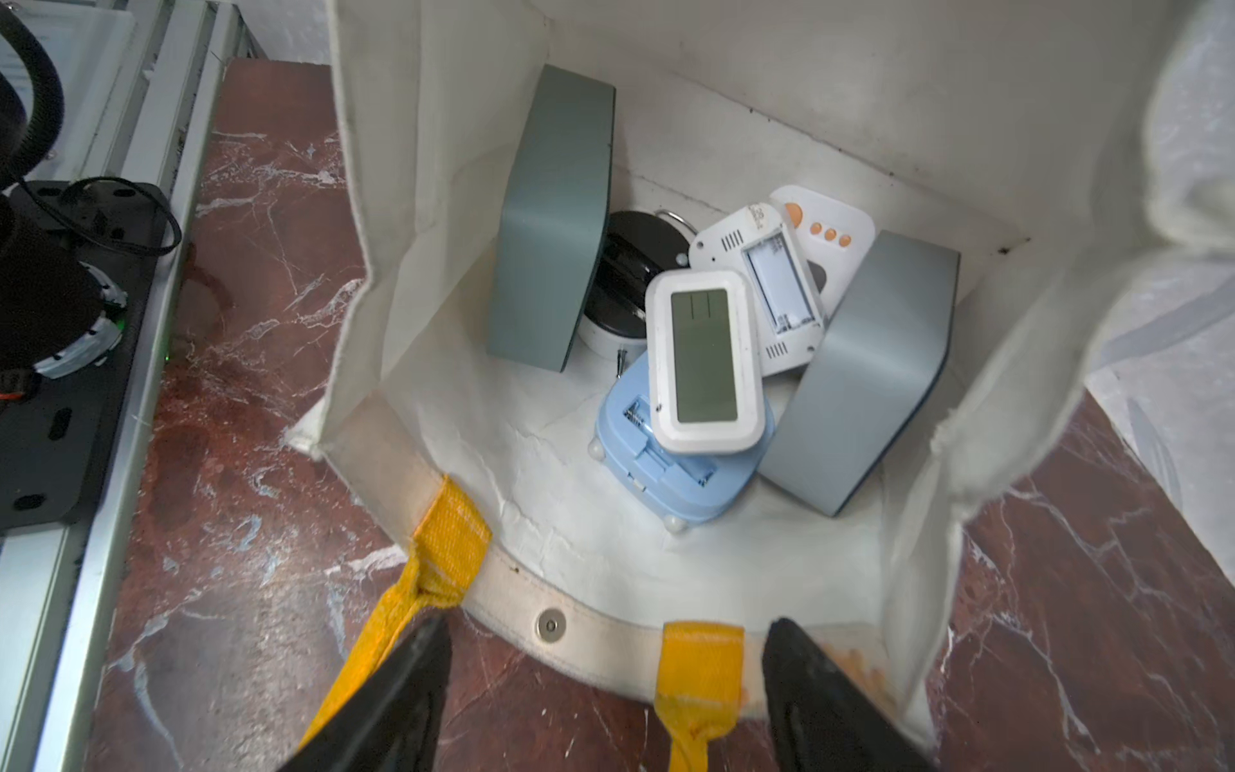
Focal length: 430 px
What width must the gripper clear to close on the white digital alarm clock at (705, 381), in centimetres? I'd put it at 5 cm.
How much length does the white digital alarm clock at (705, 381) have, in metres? 0.09 m, roughly.
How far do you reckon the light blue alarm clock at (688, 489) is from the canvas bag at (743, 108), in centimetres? Somewhere around 19 cm.
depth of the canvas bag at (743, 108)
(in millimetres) It's 234 mm away.
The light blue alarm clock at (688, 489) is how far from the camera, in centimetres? Looks like 23 cm.
